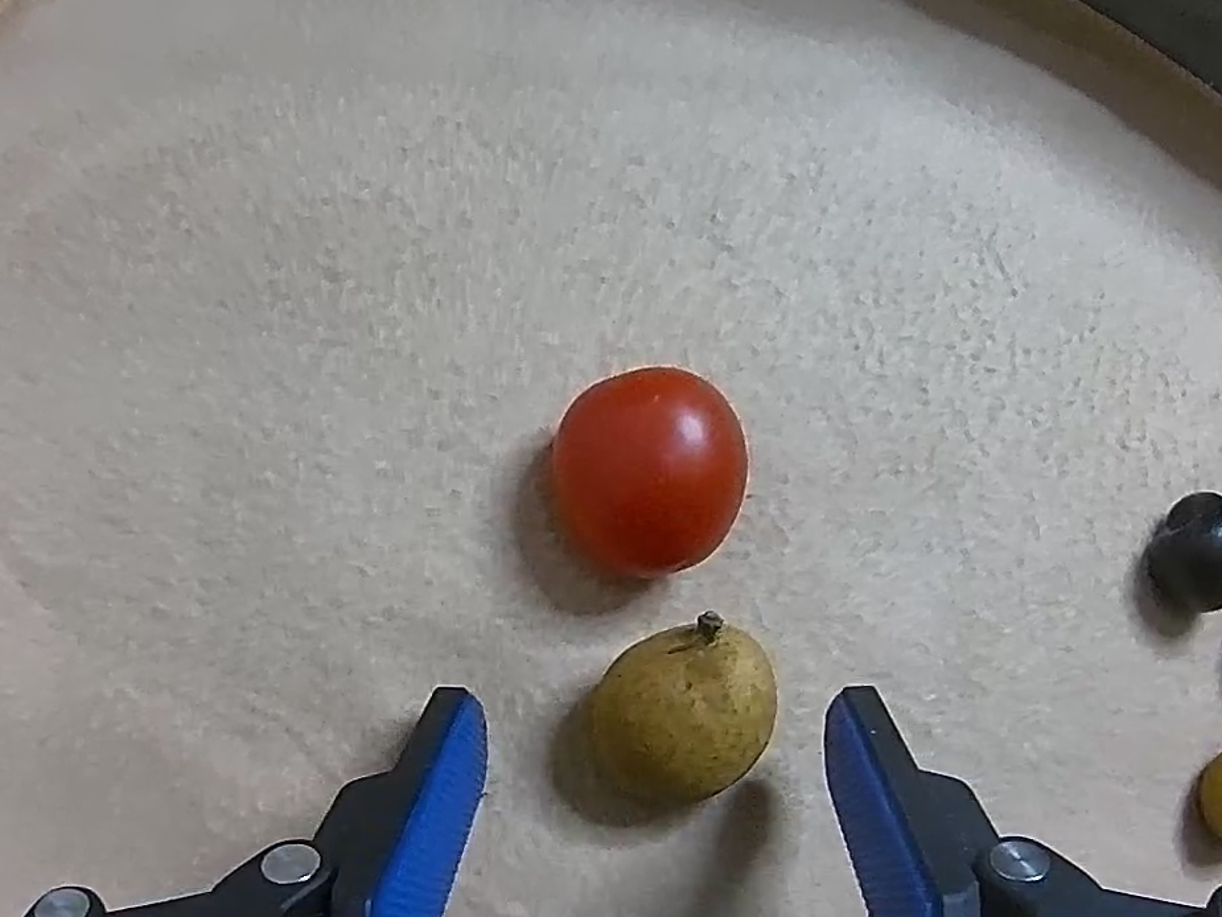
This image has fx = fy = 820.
How wide does the red cherry tomato measure?
a. 3.0 cm
b. 2.0 cm
a
What's the distance to the tan cloth from the camera position?
a. 11.8 cm
b. 23.0 cm
c. 6.1 cm
d. 3.1 cm
a
depth from camera for the red cherry tomato
a. 12.1 cm
b. 20.4 cm
a
